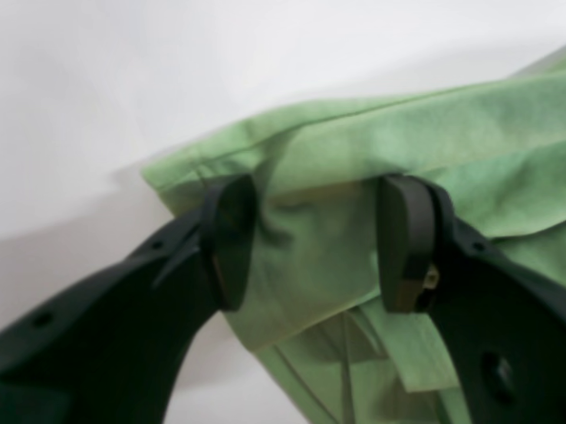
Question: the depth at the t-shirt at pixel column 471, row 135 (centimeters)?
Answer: 10.1cm

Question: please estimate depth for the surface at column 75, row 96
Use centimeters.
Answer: 11.6cm

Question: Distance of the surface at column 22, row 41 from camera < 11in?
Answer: yes

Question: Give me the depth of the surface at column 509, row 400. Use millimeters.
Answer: 61mm

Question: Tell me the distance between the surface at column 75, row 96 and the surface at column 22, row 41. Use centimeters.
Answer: 2.2cm

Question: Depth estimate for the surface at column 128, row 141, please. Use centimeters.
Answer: 11.9cm

